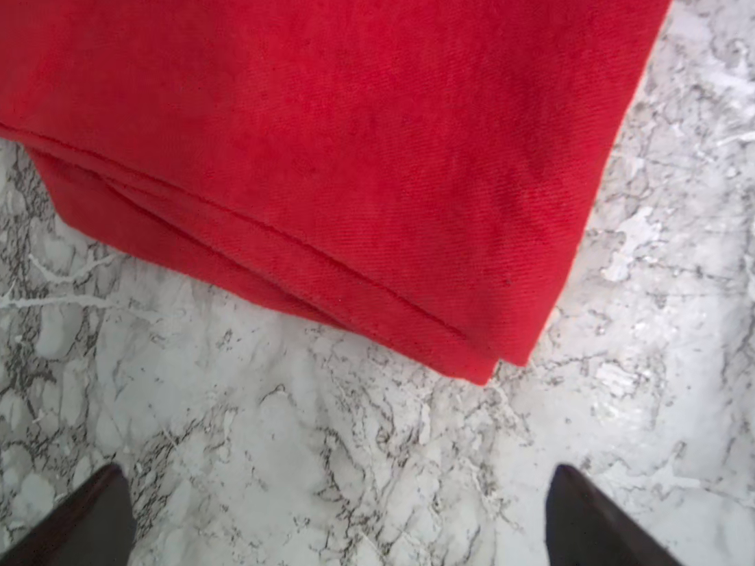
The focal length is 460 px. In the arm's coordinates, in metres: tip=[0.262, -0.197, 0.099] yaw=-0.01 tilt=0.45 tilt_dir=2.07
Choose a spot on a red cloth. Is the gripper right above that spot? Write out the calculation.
Red cloth: at (301, 31)
Going straight down, the gripper lands at: (380, 338)
Gap right in the picture ~ -0.029 m
Gap up in the picture ~ 0.113 m
Picture right, in the arm's axes = (cos(yaw), sin(yaw)) = (cos(-0.01), sin(-0.01)) = (1.000, -0.010)
Picture up, in the arm's axes = (-sin(yaw), cos(yaw)) = (0.010, 1.000)
Move = gap right * picture right + gap up * picture up = -0.029 * (1.000, -0.010) + 0.113 * (0.010, 1.000) = (-0.028, 0.113) m
Goal = tip + move = (0.262, -0.197) + (-0.028, 0.113) = (0.234, -0.084) m
Length of the move = sqrt((-0.028)**2 + 0.113**2) = 0.116 m
Lined up (within 0.02 m)? 0.116 >= 0.02, so no
